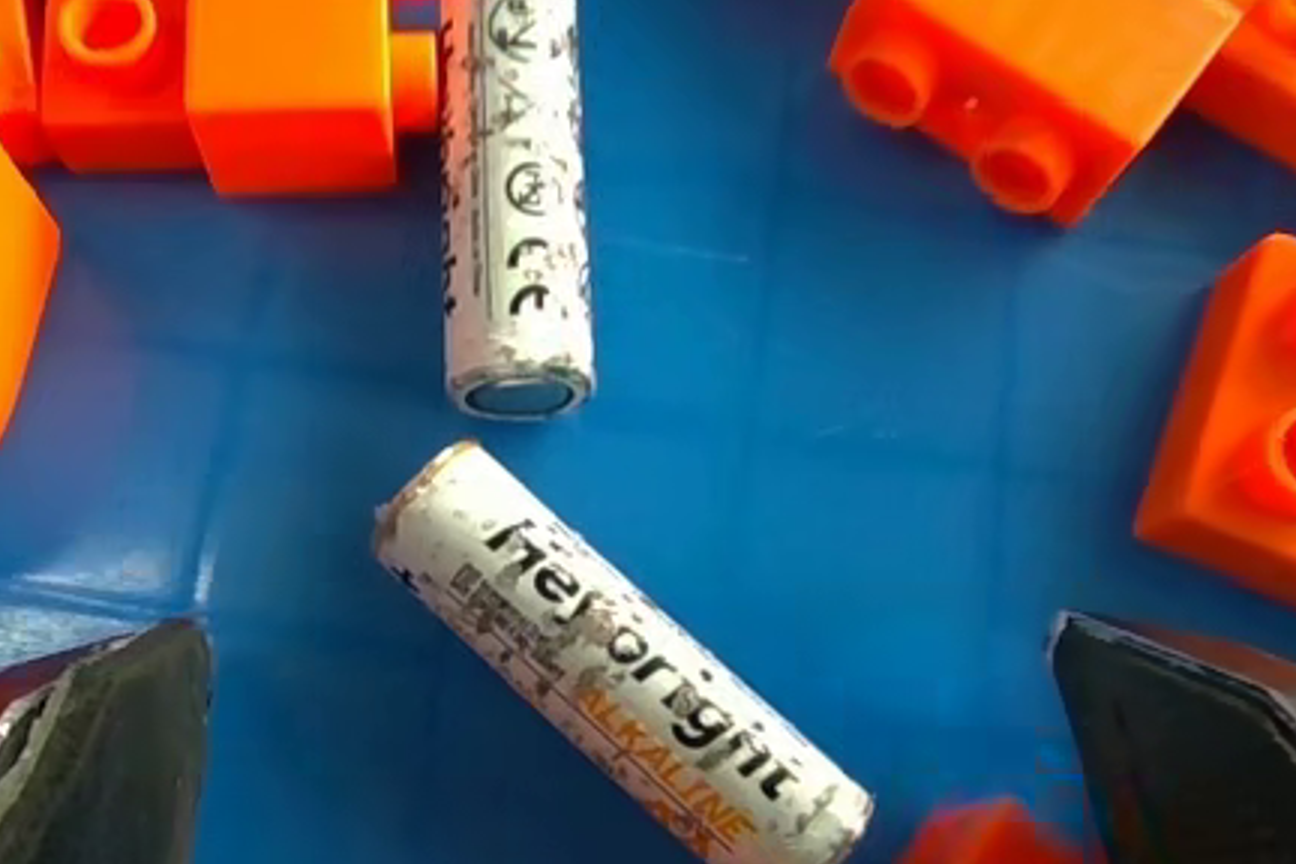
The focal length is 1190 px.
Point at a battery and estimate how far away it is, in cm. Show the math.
Location: (643, 700)
Edge pixels: (567, 733), (670, 620)
Apparent size = sqrt((670 - 567)**2 + (733 - 620)**2) = 153 px
Real size ~ 1.3 cm
Distance from the camera = focal length * real size / apparent size = 1190 * 1.3 / 153 = 10.1 cm
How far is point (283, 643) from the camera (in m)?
0.110
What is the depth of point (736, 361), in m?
0.118
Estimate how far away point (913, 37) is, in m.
0.116
